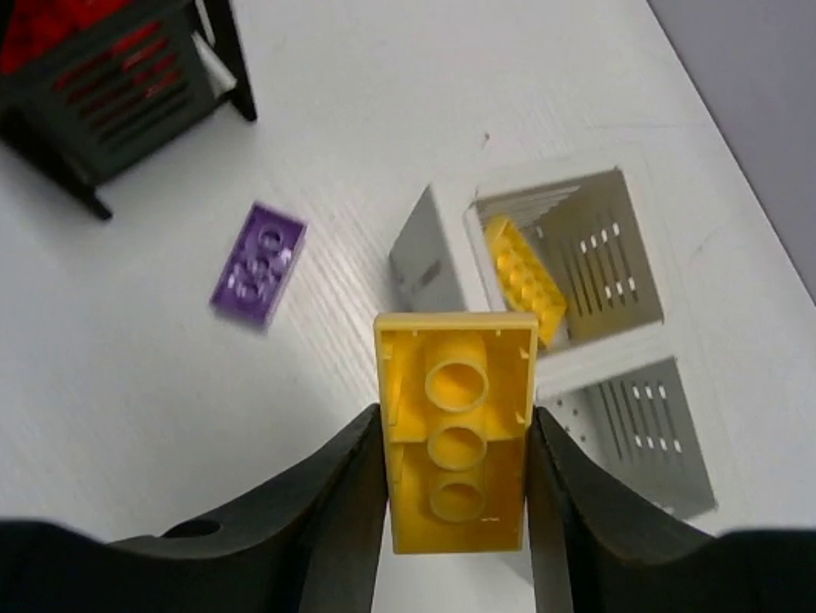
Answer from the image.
Find the true width of the purple lego at (267, 244).
[A] 0.7 inches
[B] 1.3 inches
B
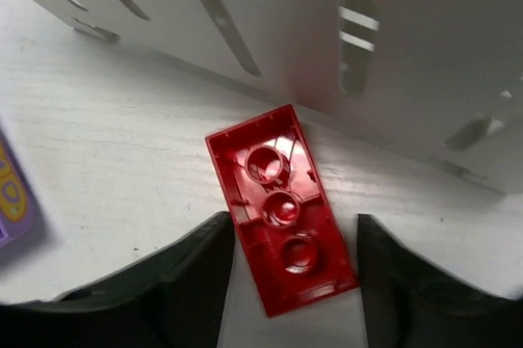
Find the true width of the red lego.
[A] 2.5 inches
[B] 1.3 inches
B
